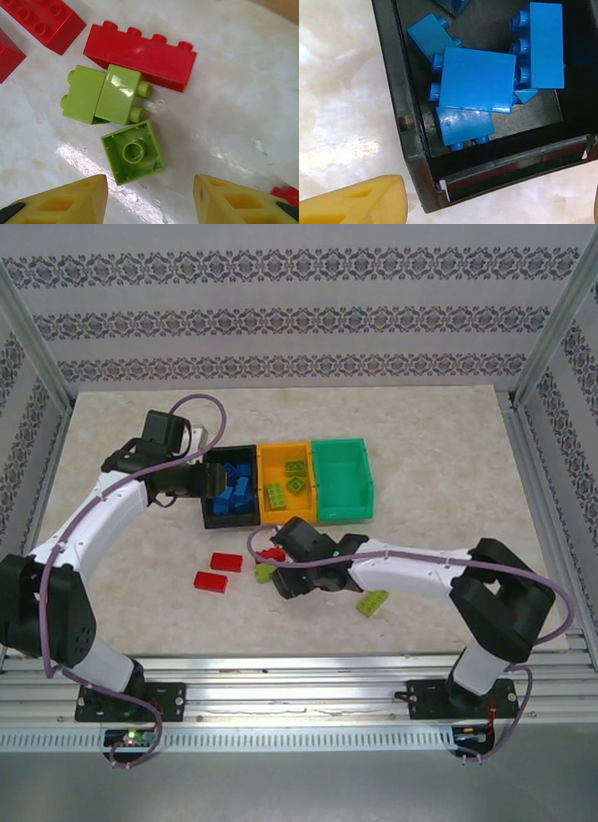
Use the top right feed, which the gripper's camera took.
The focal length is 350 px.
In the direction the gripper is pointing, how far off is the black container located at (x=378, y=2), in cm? 9.1
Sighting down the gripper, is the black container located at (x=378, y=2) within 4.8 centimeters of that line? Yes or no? No.
